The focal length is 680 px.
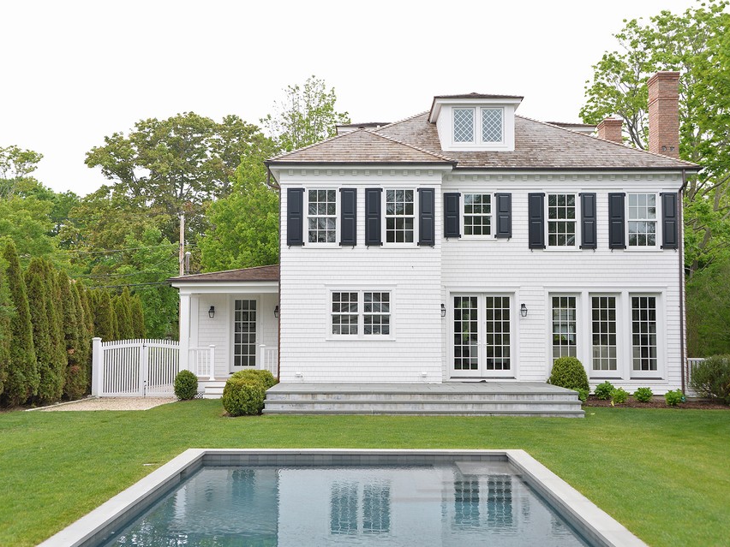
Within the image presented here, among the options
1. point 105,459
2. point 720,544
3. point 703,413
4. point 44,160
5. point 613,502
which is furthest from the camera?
point 44,160

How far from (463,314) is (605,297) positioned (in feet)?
12.0

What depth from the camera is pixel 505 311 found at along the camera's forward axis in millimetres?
17384

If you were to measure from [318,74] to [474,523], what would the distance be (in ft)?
91.1

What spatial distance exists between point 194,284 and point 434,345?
22.7 ft

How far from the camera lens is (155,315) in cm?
3263

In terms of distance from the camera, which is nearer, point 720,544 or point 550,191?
point 720,544

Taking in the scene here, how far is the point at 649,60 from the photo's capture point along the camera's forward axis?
89.3 feet

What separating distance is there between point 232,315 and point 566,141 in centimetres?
1078

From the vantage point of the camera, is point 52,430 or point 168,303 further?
point 168,303

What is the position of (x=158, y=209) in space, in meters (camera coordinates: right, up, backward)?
(-11.62, 3.62, -38.32)

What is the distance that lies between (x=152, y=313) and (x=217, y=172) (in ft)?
35.1

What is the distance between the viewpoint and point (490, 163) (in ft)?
57.0

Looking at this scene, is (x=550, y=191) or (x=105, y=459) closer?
(x=105, y=459)

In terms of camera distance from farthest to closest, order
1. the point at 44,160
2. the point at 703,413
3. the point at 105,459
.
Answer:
the point at 44,160 → the point at 703,413 → the point at 105,459

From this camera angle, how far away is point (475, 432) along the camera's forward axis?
12081 mm

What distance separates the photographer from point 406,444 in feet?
35.0

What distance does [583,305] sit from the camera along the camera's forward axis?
1723 centimetres

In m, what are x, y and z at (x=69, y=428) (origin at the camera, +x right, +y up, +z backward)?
(-5.42, -2.85, -12.50)

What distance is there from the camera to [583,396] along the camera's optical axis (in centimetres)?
1576

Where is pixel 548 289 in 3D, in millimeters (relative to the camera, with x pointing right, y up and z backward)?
(4667, -413, -17189)

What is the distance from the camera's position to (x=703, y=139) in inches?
1017

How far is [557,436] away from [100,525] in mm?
8087
